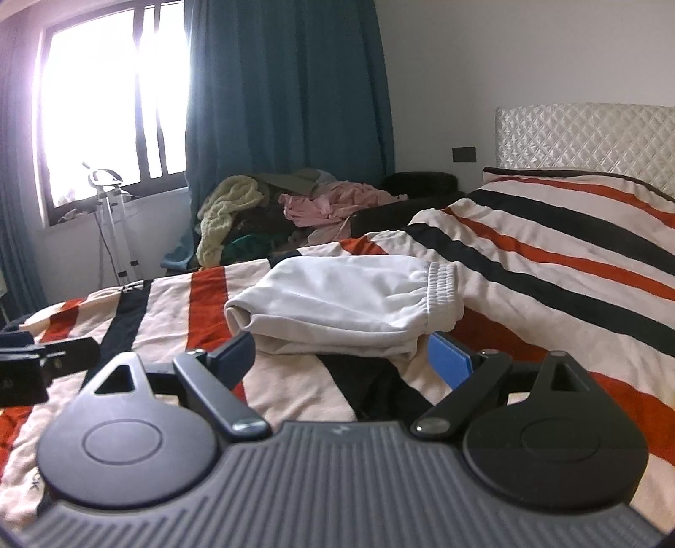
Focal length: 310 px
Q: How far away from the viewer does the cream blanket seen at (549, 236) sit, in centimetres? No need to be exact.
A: 76 cm
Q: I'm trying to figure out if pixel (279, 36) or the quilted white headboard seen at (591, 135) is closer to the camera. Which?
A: the quilted white headboard seen at (591, 135)
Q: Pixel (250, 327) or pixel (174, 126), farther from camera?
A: pixel (174, 126)
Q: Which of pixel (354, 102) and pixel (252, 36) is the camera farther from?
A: pixel (354, 102)
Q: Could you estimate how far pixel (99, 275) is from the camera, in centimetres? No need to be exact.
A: 142 cm
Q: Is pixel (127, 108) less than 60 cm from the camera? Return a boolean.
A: false
